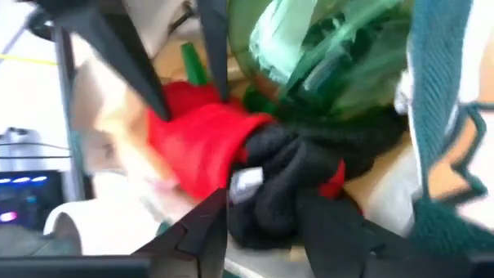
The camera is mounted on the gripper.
Input: Gripper-to-small white tag at [247, 178] alignment offset, please.
Output: 5 mm to the left and 9 mm up
